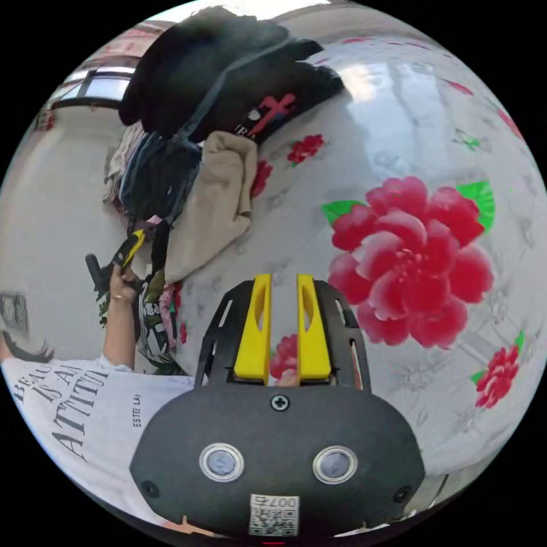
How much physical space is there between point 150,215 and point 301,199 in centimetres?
63.2

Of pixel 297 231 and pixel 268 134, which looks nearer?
pixel 297 231

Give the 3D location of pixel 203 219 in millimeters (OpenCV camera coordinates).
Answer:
(-194, -159, 390)

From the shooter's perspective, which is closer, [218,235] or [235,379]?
[235,379]

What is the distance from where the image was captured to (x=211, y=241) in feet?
1.15

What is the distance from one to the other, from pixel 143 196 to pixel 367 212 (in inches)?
27.37

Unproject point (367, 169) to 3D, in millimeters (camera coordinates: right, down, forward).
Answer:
(129, -151, 169)

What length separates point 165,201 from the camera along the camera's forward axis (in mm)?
515

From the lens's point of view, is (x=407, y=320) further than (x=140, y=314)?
No

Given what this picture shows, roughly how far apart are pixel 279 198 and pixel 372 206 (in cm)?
16.9

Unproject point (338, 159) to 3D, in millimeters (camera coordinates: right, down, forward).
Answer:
(101, -189, 200)

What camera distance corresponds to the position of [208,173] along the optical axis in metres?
0.36

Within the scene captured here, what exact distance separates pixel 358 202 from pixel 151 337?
0.75m

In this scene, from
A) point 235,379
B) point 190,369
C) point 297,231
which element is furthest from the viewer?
point 190,369

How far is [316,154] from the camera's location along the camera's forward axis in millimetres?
228

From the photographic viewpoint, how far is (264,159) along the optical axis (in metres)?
0.32

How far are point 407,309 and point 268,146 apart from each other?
17.21 inches

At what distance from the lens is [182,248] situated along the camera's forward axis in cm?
49.7

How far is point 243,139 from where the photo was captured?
1.024 feet

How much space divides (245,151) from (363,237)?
14.54 inches

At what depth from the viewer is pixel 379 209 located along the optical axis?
0.16m

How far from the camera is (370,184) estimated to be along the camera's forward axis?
16.6cm

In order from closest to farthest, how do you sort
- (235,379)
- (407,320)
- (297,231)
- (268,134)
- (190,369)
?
(235,379)
(407,320)
(297,231)
(268,134)
(190,369)
